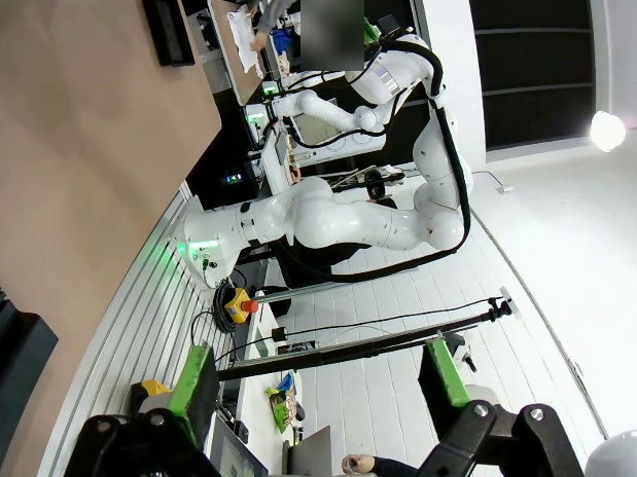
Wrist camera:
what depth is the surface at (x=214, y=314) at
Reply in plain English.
It's about 989 mm away.
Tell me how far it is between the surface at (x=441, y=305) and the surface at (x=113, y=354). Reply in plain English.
I'd say 2828 mm.
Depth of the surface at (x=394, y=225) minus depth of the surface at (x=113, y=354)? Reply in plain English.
By about 344 mm.
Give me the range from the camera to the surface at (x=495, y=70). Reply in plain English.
The depth is 4212 mm.
